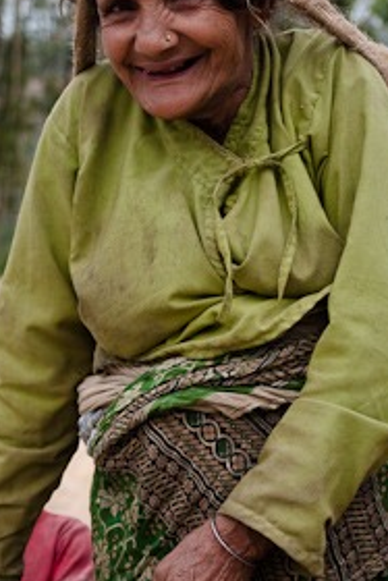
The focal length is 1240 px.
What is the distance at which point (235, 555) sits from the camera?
164cm

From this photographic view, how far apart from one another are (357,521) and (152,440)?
0.31 m

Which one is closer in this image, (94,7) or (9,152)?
(94,7)

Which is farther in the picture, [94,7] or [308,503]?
[94,7]

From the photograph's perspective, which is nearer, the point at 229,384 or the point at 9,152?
the point at 229,384

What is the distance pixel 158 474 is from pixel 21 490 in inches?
12.1

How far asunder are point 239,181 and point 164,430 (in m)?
0.37

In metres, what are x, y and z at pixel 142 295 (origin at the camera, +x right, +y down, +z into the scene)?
(-0.07, 0.01, 1.72)

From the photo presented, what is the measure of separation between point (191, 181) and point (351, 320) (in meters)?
0.31

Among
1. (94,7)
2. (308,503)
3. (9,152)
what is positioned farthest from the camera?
(9,152)

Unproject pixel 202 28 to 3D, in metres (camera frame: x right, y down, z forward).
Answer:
(0.01, -0.37, 1.73)

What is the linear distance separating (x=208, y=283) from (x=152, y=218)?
13 cm

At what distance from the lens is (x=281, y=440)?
63.4 inches

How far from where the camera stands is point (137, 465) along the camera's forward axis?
1.77 m

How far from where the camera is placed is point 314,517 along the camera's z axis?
1.59m

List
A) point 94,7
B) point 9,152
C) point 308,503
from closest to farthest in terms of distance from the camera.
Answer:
1. point 308,503
2. point 94,7
3. point 9,152

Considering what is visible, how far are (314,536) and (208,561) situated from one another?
0.15 metres

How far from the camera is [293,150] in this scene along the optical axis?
1.73m

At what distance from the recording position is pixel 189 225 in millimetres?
1716

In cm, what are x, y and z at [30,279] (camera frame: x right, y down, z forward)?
(-25, -2, 190)

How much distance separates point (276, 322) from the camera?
5.56 ft

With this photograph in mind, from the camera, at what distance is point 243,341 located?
170cm

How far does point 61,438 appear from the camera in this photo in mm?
1980
